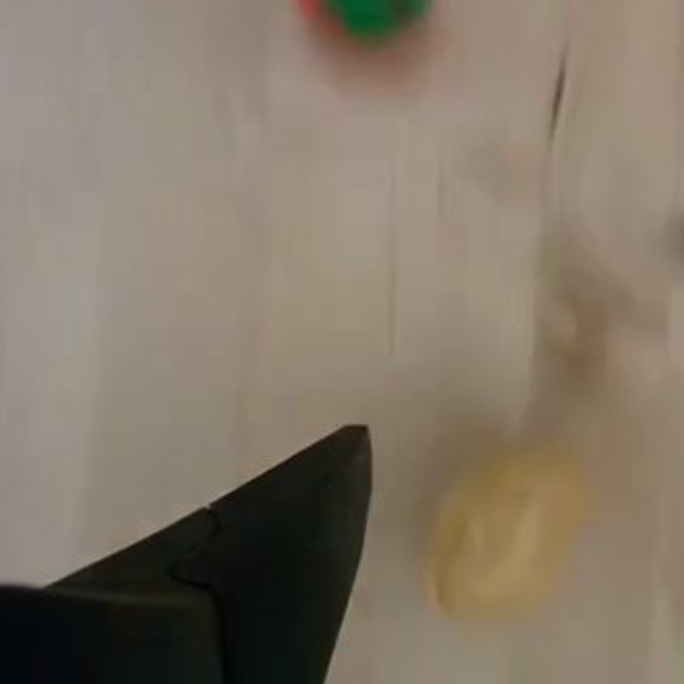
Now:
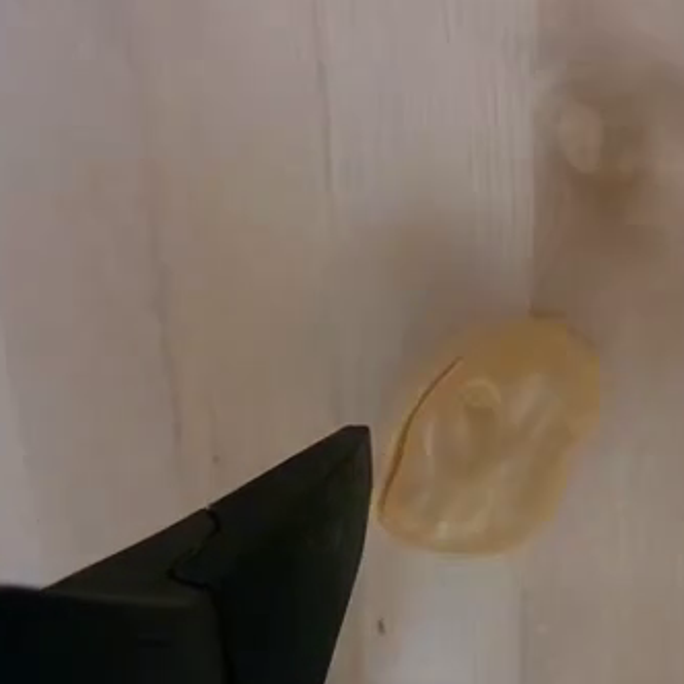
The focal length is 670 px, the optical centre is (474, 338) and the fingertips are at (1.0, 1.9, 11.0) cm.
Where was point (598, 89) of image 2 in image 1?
[576, 295]
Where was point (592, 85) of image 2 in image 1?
[572, 292]
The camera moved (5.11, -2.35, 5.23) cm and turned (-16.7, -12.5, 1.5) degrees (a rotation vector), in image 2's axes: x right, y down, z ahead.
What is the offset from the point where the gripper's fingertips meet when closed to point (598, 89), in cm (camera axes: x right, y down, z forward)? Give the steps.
Match in image 1: (576, 295)
Lens distortion: small
Without the rotation = (576, 295) rotated by (16.7, 12.5, -1.5) degrees = (743, 74)
Shift in x = 743 − 598 = 145 px
Pixels from centre = 743 − 474 = 269 px
Depth = (focal length × move right − pixels from centre × move ahead) ÷ shift = (670 × 5.11 − 269 × 5.23) ÷ 145 = (3423.7 − 1406.87) ÷ 145 = 2016.83 ÷ 145 = 13.9 cm
Right of the camera = (x − centre x) × depth ÷ focal length = (598 − 474) × 13.9 ÷ 670 = 2.6 cm
Down from the camera = (y − centre y) × depth ÷ focal length = (89 − 338) × 13.9 ÷ 670 = -5.2 cm
From the fingertips = (right, down, depth) − fingertips = (2.6, -5.2, 13.9) − (1.0, 1.9, 11.0) = (1.6, -7.1, 2.9) cm
Would the fingertips close on that exact spot? no
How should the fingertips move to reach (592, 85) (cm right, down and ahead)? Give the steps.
Match in image 1: (572, 292)
Lens distortion: small
Without the rotation = (572, 292) rotated by (16.7, 12.5, -1.5) degrees = (738, 70)
Shift in x = 738 − 592 = 146 px
Pixels from centre = 738 − 474 = 264 px
Depth = (focal length × move right − pixels from centre × move ahead) ÷ shift = (670 × 5.11 − 264 × 5.23) ÷ 146 = (3423.7 − 1380.72) ÷ 146 = 2042.98 ÷ 146 = 14.0 cm
Right of the camera = (x − centre x) × depth ÷ focal length = (592 − 474) × 14.0 ÷ 670 = 2.5 cm
Down from the camera = (y − centre y) × depth ÷ focal length = (85 − 338) × 14.0 ÷ 670 = -5.3 cm
From the fingertips = (right, down, depth) − fingertips = (2.5, -5.3, 14.0) − (1.0, 1.9, 11.0) = (1.5, -7.2, 3.0) cm
Would the fingertips close on that exact spot? no
